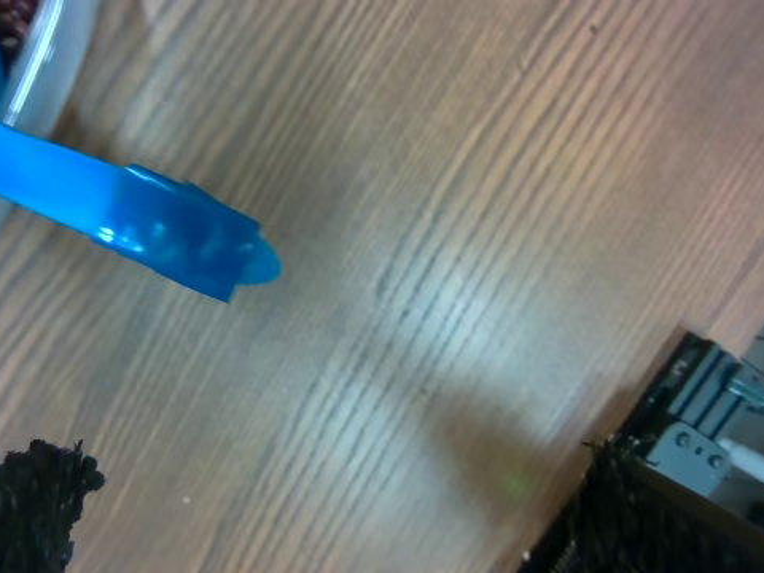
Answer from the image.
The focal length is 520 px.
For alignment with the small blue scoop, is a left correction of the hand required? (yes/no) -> Yes.
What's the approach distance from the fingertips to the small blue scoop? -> ~60mm.
